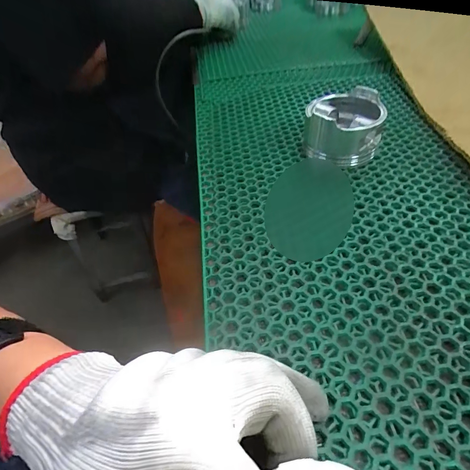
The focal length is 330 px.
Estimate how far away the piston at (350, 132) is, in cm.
35.4
